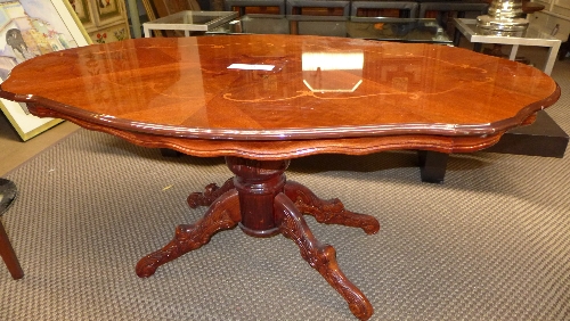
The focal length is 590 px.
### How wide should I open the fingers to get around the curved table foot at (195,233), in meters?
Roughly 0.071m

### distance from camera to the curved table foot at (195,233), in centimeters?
Roughly 167.8cm

